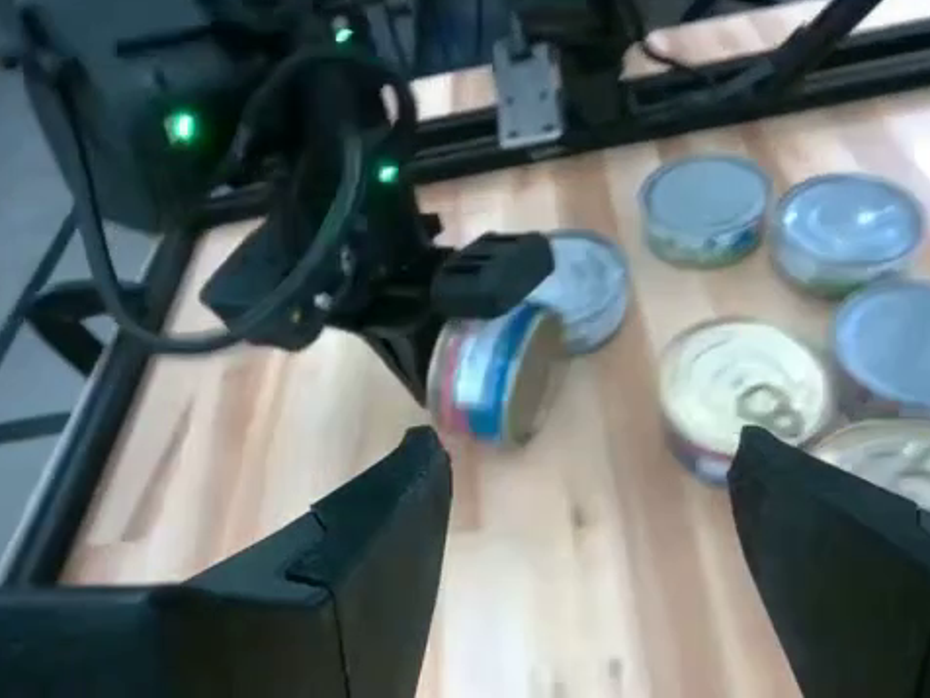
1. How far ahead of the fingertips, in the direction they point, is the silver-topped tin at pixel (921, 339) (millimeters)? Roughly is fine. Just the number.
215
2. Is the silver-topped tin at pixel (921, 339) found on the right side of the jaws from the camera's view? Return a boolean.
true
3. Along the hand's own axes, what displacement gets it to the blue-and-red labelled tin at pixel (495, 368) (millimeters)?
left 28; down 59; forward 195
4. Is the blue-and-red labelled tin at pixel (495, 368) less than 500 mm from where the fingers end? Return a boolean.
true
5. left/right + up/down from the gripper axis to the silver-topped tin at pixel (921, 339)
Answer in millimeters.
right 194; down 50
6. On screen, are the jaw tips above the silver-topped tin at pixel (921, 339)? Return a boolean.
false
